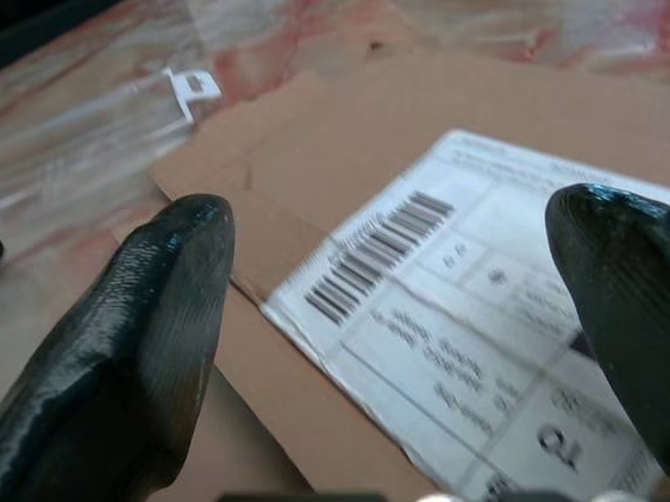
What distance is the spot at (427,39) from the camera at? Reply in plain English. It's roughly 27 centimetres from the lens.
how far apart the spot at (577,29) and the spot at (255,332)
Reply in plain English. Straight line: 22 centimetres.
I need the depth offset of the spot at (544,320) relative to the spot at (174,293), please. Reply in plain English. Just about 4 centimetres.
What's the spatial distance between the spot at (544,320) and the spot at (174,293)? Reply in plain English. Around 8 centimetres, point to point.
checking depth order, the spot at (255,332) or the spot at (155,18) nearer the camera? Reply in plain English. Pretty sure it's the spot at (255,332).
